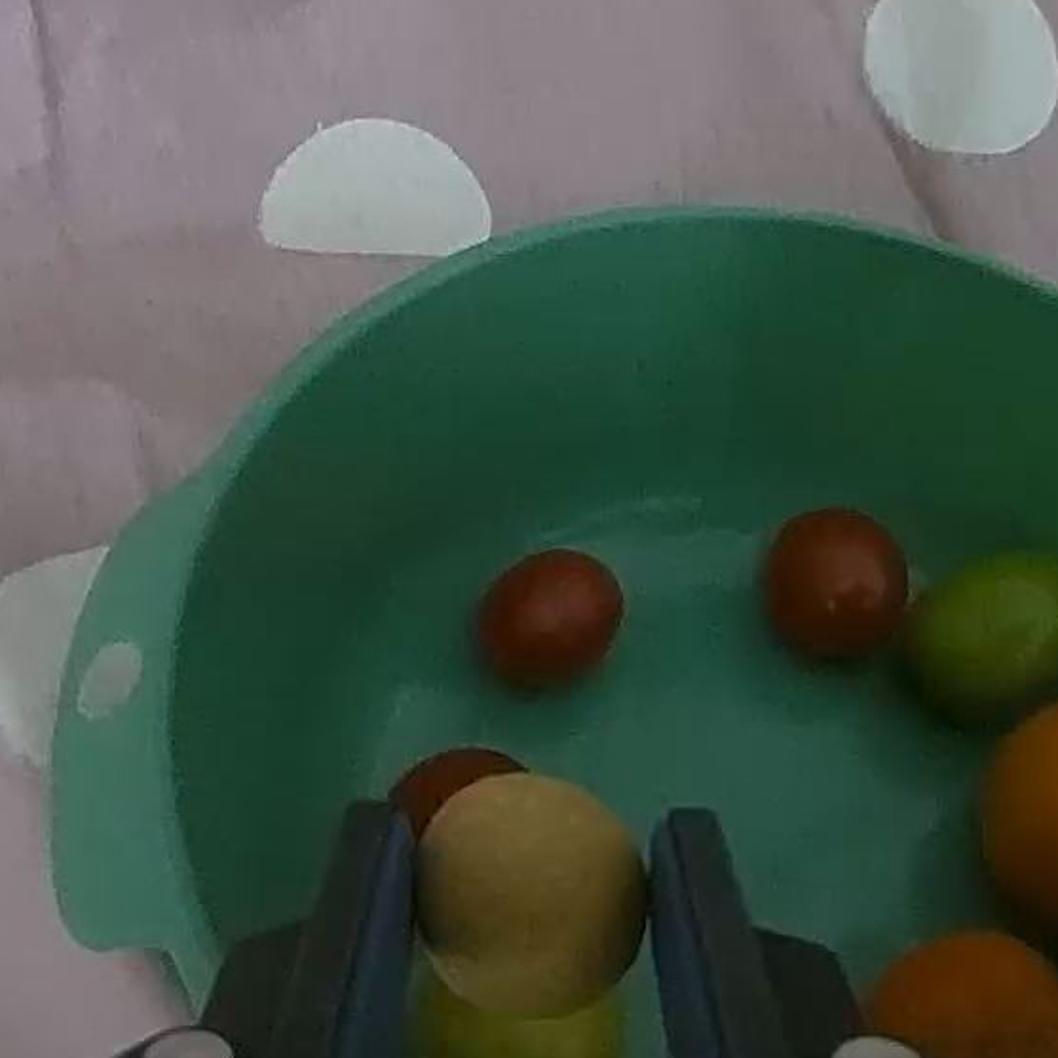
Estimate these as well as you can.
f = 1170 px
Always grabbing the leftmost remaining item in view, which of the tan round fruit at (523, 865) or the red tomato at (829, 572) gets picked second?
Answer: the red tomato
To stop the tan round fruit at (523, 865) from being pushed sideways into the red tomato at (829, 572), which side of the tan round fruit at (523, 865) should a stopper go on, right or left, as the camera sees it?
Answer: right
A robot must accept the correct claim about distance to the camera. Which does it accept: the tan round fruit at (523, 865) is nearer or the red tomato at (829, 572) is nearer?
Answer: the tan round fruit is nearer
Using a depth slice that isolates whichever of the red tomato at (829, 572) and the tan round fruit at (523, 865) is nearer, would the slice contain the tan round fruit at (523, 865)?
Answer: yes
